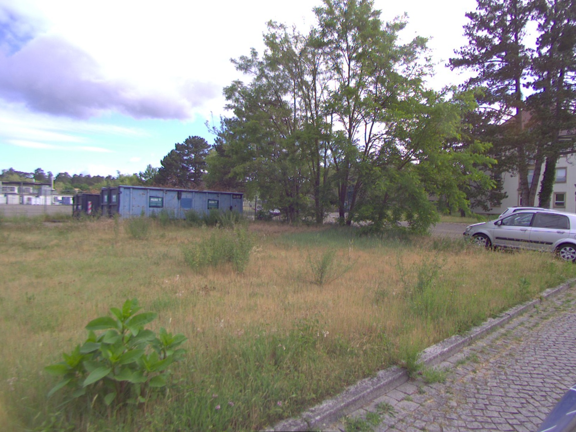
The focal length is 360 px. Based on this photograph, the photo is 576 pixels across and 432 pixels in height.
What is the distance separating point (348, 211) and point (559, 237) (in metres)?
7.16

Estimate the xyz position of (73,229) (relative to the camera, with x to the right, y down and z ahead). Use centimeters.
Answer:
(-759, 47, 1283)

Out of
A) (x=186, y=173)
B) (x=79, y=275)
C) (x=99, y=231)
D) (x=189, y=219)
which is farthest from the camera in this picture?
(x=186, y=173)

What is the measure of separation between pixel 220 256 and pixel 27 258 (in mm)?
4457

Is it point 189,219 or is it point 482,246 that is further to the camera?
point 189,219

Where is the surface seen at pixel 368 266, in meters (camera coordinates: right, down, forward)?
(1.89, 1.12, 8.30)

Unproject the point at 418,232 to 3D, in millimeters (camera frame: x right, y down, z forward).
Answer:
(4848, 569, 13150)

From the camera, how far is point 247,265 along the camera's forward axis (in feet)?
24.7

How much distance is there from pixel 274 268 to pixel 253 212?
12.2 metres

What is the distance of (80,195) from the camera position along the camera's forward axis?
2096 centimetres

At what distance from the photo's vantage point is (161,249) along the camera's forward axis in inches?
393

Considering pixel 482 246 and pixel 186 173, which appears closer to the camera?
pixel 482 246

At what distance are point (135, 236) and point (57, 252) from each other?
9.35 feet

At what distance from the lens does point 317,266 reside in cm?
706

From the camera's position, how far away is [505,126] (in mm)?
29483

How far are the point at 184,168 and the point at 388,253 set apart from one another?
74.9m

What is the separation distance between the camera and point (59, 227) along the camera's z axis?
12.4 m

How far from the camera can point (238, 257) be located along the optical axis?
733 cm

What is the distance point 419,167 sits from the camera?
1313cm

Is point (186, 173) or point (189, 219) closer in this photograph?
point (189, 219)

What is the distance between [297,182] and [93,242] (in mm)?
8976

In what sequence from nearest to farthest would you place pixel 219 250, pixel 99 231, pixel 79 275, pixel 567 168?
pixel 79 275 < pixel 219 250 < pixel 99 231 < pixel 567 168

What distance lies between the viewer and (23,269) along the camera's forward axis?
7070 mm
